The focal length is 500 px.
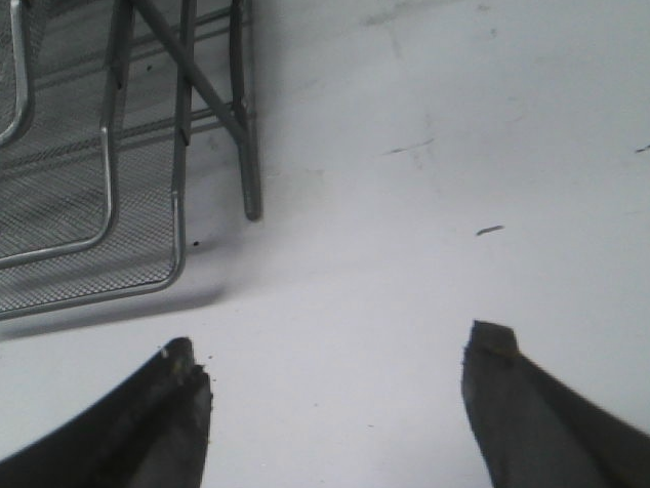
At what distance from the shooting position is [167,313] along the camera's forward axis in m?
0.350

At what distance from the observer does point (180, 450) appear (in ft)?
0.330

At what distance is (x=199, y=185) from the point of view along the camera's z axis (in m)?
0.384

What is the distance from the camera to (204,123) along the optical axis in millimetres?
404

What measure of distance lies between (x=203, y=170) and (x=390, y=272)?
0.563ft

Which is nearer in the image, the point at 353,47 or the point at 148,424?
the point at 148,424

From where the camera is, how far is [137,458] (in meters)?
0.082

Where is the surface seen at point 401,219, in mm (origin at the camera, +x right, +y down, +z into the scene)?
(48, -15, 319)

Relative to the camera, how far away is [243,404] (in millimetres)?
308

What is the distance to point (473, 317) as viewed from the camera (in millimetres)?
283

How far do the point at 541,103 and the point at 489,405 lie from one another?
0.884 feet

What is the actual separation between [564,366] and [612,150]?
0.418 feet

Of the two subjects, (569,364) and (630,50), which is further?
(630,50)

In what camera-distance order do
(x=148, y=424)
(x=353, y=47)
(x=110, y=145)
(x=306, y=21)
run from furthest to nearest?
(x=306, y=21), (x=353, y=47), (x=110, y=145), (x=148, y=424)

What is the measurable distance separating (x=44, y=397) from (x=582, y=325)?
0.348 meters

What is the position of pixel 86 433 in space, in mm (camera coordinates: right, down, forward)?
(-36, 28, 76)

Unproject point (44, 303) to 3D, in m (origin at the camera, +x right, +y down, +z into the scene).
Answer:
(-0.184, 0.039, 0.334)

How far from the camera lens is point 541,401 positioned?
0.081m

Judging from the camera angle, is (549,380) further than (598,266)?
No

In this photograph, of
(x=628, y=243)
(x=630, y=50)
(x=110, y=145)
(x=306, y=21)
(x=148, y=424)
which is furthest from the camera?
(x=306, y=21)

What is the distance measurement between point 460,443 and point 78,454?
9.09 inches

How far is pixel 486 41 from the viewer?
0.347 metres

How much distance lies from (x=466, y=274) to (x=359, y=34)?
0.689 feet
